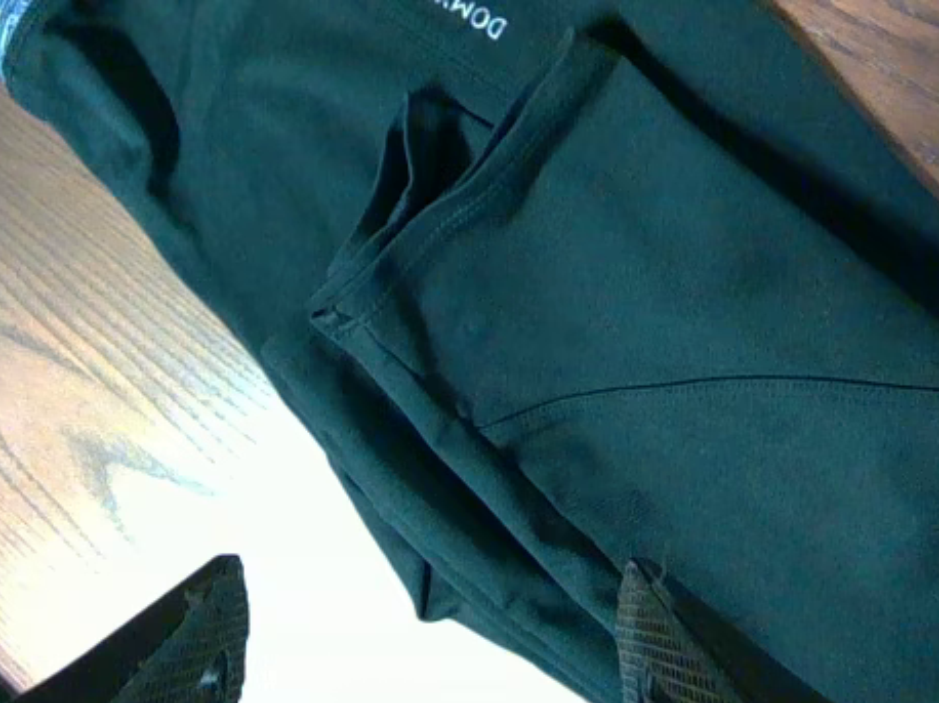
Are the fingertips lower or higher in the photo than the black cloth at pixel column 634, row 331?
lower
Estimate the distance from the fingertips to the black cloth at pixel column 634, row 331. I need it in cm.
about 13.8 cm
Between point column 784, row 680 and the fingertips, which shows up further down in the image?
point column 784, row 680
